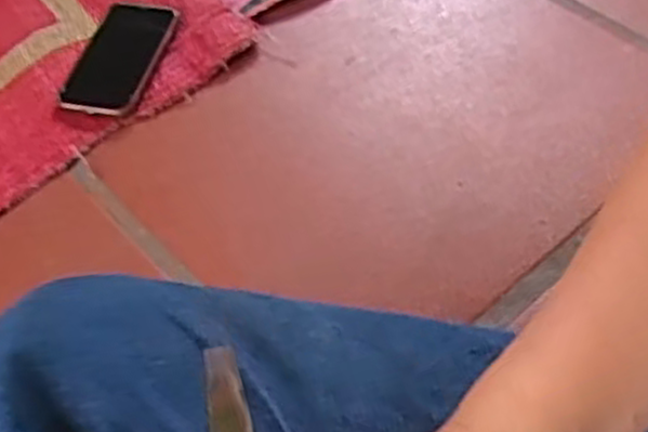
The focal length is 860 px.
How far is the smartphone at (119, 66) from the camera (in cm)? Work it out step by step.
Edge pixels: (148, 4), (90, 114)
Physical span across the line of sight ~ 12.0 cm
Span in pixels = sqrt((148 - 90)**2 + (114 - 4)**2) = 124 px
Depth = focal length * physical span / span in pixels = 860 * 12.0 / 124 = 83.2 cm
